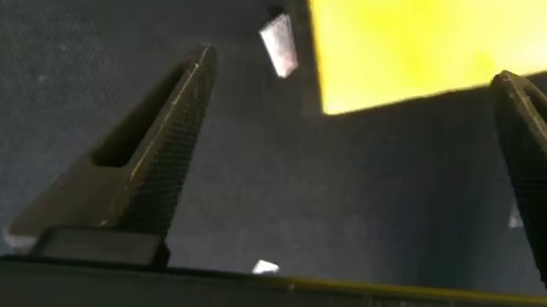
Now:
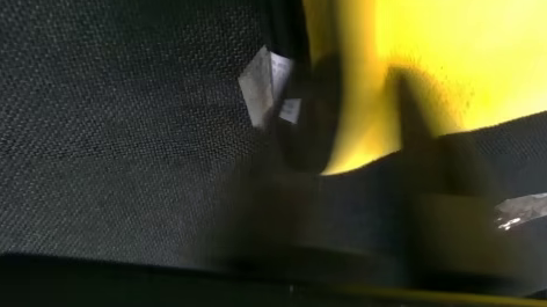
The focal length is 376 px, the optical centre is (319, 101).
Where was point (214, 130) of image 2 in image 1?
[250, 83]
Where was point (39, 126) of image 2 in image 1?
[128, 71]
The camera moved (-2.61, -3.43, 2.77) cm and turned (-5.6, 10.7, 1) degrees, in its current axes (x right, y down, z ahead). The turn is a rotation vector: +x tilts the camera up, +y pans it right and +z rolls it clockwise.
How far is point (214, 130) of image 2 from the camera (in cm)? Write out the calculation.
In image 1: (250, 83)
Lens distortion: small
With the camera's turn undone = (250, 83) rotated by (5.6, -10.7, -1) degrees = (172, 46)
Shift in y = 46 - 130 = -84 px
Pixels from centre = 46 - 101 = -55 px
Depth = (focal length × move down - pixels from centre × move ahead) / shift = (376 × (-3.43) - (-55) × 2.77) / (-84) = (-1289.68 - (-152.35)) / (-84) = -1137.33 / (-84) = 13.5 cm
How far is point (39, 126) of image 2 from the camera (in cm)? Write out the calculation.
In image 1: (128, 71)
Lens distortion: small
With the camera's turn undone = (128, 71) rotated by (5.6, -10.7, -1) degrees = (25, 32)
Shift in y = 32 - 126 = -94 px
Pixels from centre = 32 - 101 = -69 px
Depth = (focal length × move down - pixels from centre × move ahead) / shift = (376 × (-3.43) - (-69) × 2.77) / (-94) = (-1289.68 - (-191.13)) / (-94) = -1098.55 / (-94) = 11.7 cm
